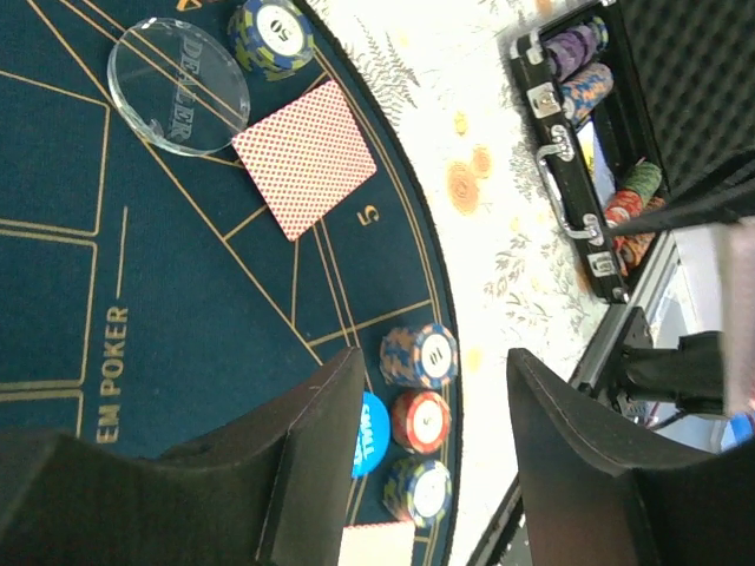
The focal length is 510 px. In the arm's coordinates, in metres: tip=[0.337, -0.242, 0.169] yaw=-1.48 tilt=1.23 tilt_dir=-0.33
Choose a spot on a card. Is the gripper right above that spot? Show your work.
Card: pixel (306, 157)
Where the gripper would land: (209, 359)
Error right in the image ≈ 0.044 m
Error up in the image ≈ 0.119 m
Image right, in the arm's axes = (cos(yaw), sin(yaw)) = (cos(-1.48), sin(-1.48)) = (0.091, -0.996)
Image up, in the arm's axes = (-sin(yaw), cos(yaw)) = (0.996, 0.091)
Move = error right × image right + error up × image up = 0.044 × (0.091, -0.996) + 0.119 × (0.996, 0.091) = (0.123, -0.033) m
New position = tip + move = (0.337, -0.242) + (0.123, -0.033) = (0.460, -0.275) m
Distance to move = √(0.123² + (-0.033)²) = 0.127 m
Lined up (within 0.02 m)? 0.127 ≥ 0.02, so no
